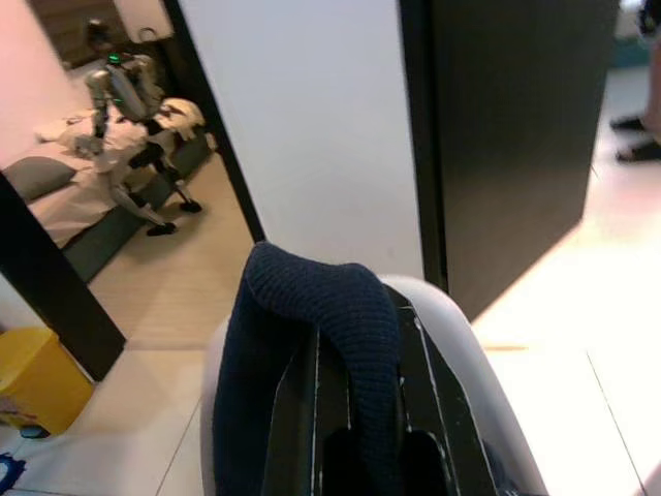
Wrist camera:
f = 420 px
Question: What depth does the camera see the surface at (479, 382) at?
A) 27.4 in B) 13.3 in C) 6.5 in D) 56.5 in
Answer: B

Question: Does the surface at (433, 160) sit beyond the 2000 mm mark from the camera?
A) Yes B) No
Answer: B

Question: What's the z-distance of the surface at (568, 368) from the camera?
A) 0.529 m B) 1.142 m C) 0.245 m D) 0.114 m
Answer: B

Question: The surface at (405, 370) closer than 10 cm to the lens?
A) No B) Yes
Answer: B

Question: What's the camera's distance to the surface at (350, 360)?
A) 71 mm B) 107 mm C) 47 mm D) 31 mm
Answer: A

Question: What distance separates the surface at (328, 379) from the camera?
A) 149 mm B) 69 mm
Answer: B

